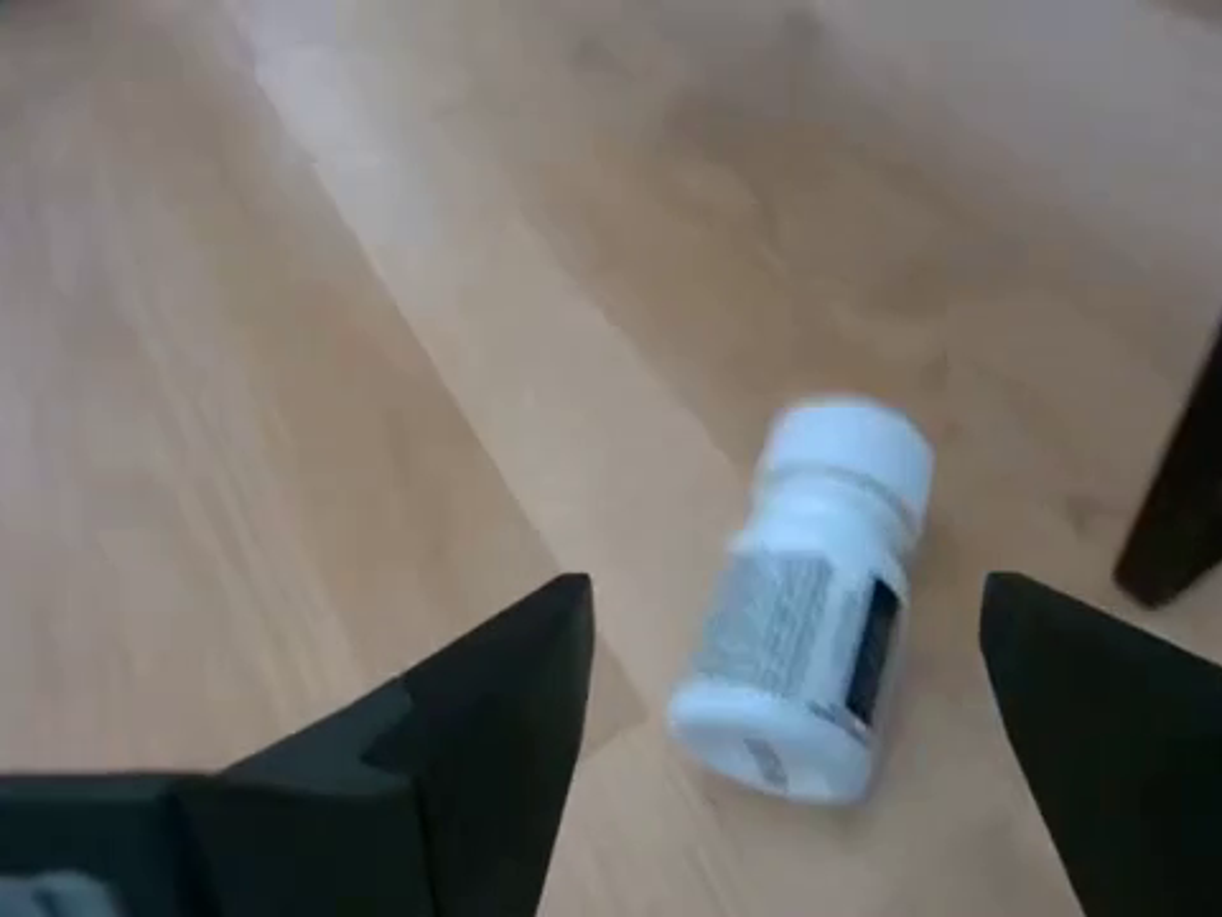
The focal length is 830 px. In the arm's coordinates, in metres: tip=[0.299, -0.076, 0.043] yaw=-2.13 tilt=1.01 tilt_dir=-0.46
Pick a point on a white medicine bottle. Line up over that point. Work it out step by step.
White medicine bottle: at (810, 632)
Going straight down, the gripper lands at: (800, 673)
Error right in the picture: about 0.003 m
Error up in the picture: about 0.007 m
Picture right, in the arm's axes = (cos(yaw), sin(yaw)) = (cos(-2.13), sin(-2.13)) = (-0.531, -0.848)
Picture up, in the arm's axes = (-sin(yaw), cos(yaw)) = (0.848, -0.531)
Move = error right * picture right + error up * picture up = 0.003 * (-0.531, -0.848) + 0.007 * (0.848, -0.531) = (0.004, -0.006) m
Goal = tip + move = (0.299, -0.076) + (0.004, -0.006) = (0.303, -0.082) m
Distance to move = sqrt(0.004^2 + (-0.006)^2) = 0.007 m
Lined up to begin with (within 0.02 m)? 0.007 < 0.02, so yes
